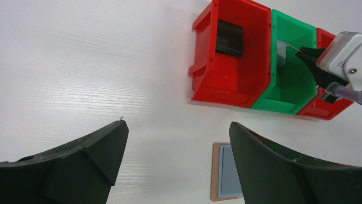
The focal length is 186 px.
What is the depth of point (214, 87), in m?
0.355
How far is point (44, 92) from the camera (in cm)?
25.2
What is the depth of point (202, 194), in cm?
32.9
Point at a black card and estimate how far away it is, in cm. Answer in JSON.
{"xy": [229, 37], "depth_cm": 36.1}
